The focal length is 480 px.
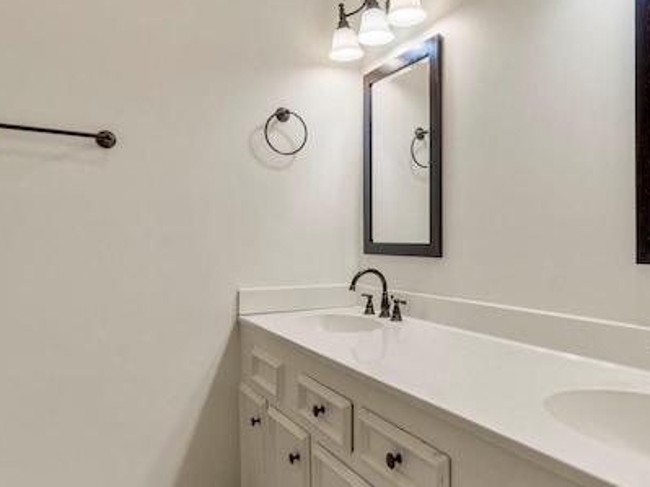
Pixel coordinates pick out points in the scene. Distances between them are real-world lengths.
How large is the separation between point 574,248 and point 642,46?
1.71ft

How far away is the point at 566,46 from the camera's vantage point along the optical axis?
1.25 metres

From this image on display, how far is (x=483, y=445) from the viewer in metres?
0.78

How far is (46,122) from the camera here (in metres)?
1.80

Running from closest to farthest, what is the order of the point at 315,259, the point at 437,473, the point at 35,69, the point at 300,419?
the point at 437,473 → the point at 300,419 → the point at 35,69 → the point at 315,259

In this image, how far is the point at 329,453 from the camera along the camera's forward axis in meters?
1.29

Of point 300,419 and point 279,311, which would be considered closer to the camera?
point 300,419

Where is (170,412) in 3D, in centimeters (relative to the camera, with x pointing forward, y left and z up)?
(197, 57, -65)

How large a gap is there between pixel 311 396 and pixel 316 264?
875 mm

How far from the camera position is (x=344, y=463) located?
1.22m

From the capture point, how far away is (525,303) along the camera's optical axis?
1.37 meters

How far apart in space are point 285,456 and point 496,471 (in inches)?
37.1

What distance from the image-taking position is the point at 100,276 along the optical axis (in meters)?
1.88

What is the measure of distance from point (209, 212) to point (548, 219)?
1298mm

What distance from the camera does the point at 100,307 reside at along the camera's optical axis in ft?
6.17

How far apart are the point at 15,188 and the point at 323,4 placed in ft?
4.67

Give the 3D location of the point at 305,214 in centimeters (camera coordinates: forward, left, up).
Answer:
(218, 7, 13)

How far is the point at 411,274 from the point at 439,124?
1.96ft

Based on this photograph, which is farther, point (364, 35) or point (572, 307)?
point (364, 35)

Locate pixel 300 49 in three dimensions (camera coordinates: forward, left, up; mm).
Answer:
(2161, 96, 859)

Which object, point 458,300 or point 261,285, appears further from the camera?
point 261,285

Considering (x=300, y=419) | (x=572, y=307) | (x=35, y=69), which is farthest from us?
(x=35, y=69)

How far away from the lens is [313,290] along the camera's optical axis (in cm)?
216
